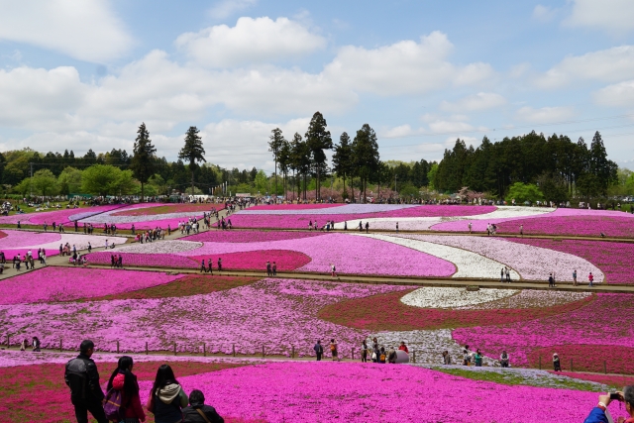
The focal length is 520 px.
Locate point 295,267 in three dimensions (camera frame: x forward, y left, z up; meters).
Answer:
(48.03, 1.96, -5.21)

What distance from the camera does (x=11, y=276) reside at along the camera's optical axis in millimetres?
43750

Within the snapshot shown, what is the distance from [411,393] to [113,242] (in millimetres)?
51206

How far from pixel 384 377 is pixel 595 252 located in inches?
1598

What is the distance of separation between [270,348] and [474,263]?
26.1m

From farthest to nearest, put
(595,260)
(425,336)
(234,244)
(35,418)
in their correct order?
(234,244) > (595,260) > (425,336) > (35,418)

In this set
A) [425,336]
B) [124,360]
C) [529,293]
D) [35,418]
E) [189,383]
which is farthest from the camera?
[529,293]

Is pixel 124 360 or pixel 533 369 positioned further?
pixel 533 369

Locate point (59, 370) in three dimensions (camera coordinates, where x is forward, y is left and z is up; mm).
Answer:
(20578, 10152, -6299)

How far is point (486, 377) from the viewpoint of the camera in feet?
67.0

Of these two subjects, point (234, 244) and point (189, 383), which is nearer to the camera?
point (189, 383)

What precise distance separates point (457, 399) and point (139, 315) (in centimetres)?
2570

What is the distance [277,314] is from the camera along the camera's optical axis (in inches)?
1414

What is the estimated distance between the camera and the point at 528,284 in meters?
42.2

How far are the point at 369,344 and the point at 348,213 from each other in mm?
48767

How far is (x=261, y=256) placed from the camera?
51906mm

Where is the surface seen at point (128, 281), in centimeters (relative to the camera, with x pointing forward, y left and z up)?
(4241, 1536, -572)

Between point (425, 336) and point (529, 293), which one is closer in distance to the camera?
point (425, 336)

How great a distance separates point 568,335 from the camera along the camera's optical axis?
101ft

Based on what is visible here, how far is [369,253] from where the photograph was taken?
52.0 metres

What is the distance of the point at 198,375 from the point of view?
1898cm

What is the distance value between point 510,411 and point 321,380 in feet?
20.5

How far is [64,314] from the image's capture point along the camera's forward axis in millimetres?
35000
